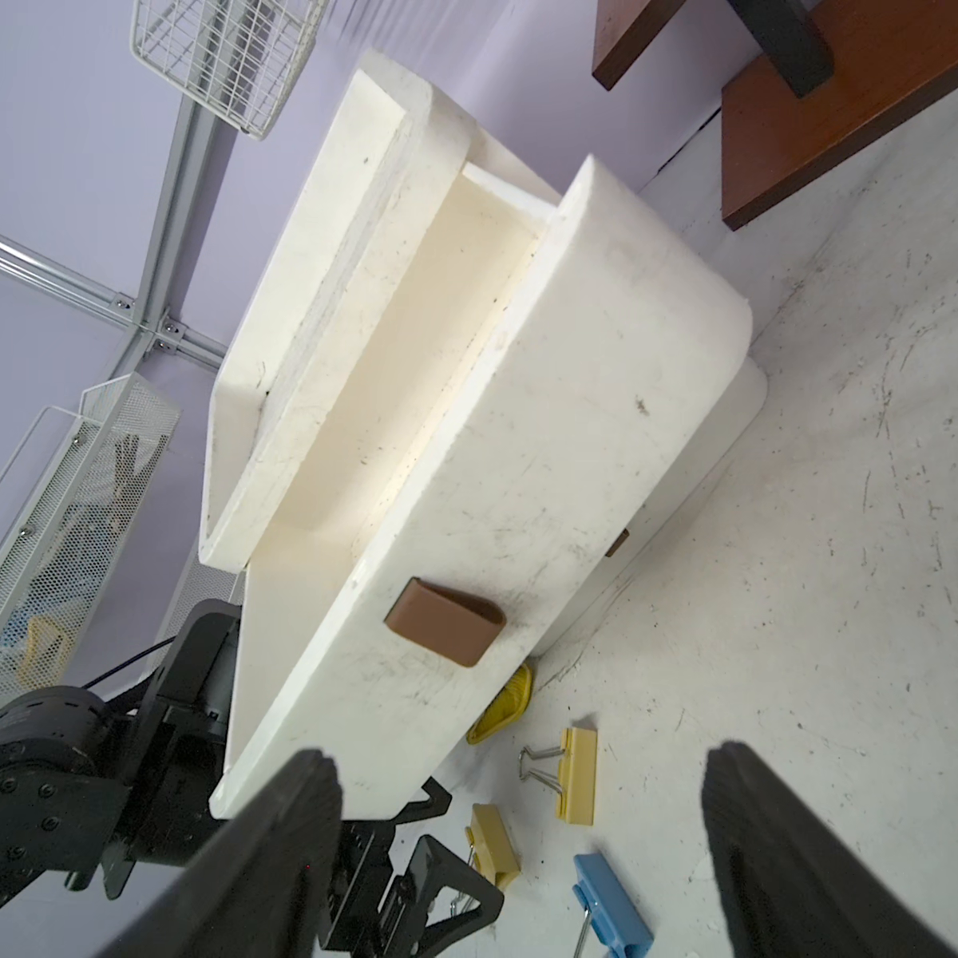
What's the distance between the gripper's fingertips and the teal binder clip at <611, 916> (inches)? -> Approx. 10.6 inches.
